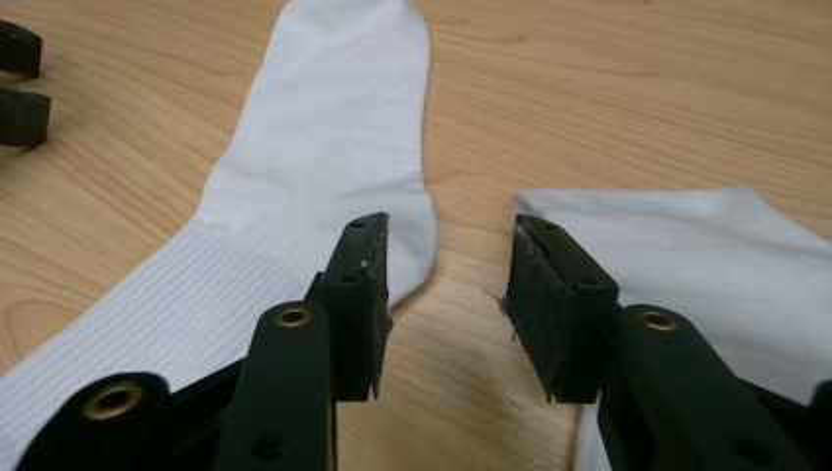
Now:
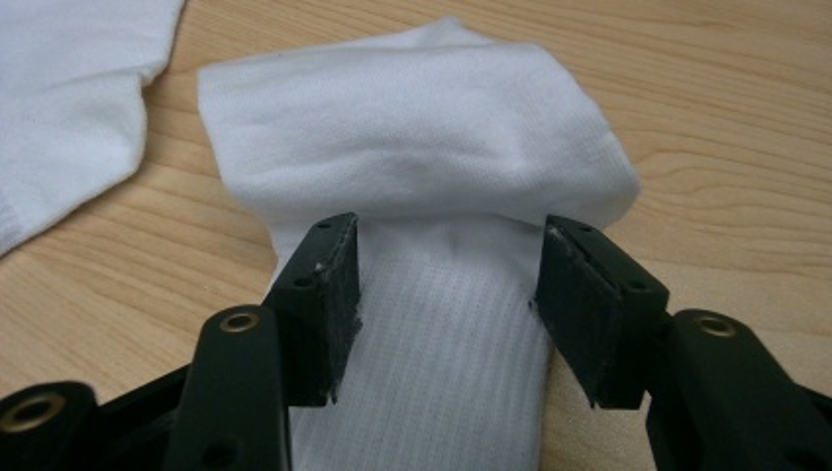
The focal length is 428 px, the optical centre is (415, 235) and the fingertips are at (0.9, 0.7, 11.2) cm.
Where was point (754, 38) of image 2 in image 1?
out of view
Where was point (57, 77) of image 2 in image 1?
[341, 187]
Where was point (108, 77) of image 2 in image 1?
[392, 191]
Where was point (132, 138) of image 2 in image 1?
[423, 251]
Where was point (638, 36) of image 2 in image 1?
out of view
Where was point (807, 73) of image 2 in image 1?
out of view
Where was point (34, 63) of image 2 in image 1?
[314, 171]
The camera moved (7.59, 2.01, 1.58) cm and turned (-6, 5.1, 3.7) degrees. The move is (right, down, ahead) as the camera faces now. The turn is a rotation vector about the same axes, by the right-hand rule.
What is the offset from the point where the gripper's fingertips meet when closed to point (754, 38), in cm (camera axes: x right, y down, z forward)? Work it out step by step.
Same point in image 1: out of view, so can't triangulate
Depth: about 15.4 cm
Right of the camera: about 12.3 cm
Down from the camera: about -7.2 cm
Offset = (right, down, depth) - fingertips = (12.3, -7.2, 15.4) - (0.9, 0.7, 11.2) = (11.4, -7.9, 4.2) cm
Between the fingers? no
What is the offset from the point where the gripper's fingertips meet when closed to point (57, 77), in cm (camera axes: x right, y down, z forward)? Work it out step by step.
Same point in image 1: (341, 187)
Lens distortion: small
Corrected for the turn = (341, 187) rotated by (6, -5.1, -3.7) degrees = (295, 146)
Disparity in x = 295 - 57 = 238 px
Pixels from centre = 295 - 415 = -120 px
Depth = (focal length * move right - pixels from centre * move ahead) / disparity = (428 * 7.59 - (-120) * 1.58) / 238 = (3248.52 - (-189.6)) / 238 = 3438.12 / 238 = 14.4 cm
Right of the camera = (x - centre x) * depth / focal length = (57 - 415) * 14.4 / 428 = -12.0 cm
Down from the camera = (y - centre y) * depth / focal length = (77 - 235) * 14.4 / 428 = -5.3 cm
Offset = (right, down, depth) - fingertips = (-12.0, -5.3, 14.4) - (0.9, 0.7, 11.2) = (-12.9, -6.0, 3.2) cm
Between the fingers? no
